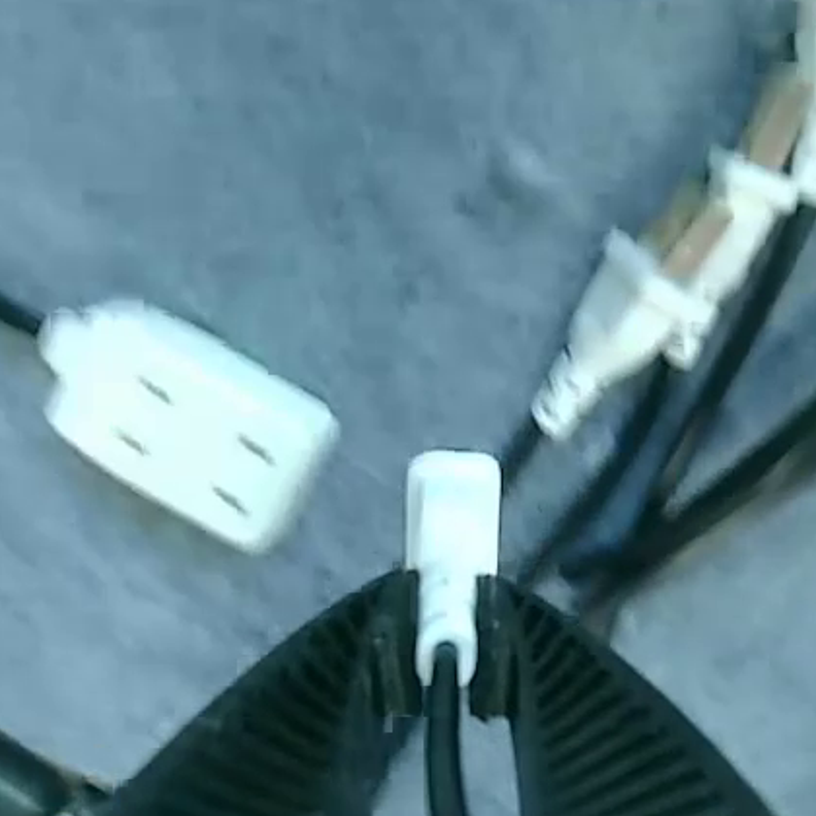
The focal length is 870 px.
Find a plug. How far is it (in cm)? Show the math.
Location: (216, 438)
Endpoints: (132, 486), (215, 341)
Apparent size = sqrt((215 - 132)^2 + (486 - 341)^2) = 167 px
Physical size ≈ 3.4 cm
Distance from the camera = focal length * physical size / apparent size = 870 * 3.4 / 167 = 17.7 cm
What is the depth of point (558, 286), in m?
0.18
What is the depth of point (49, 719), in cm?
20.7
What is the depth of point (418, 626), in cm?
12.0
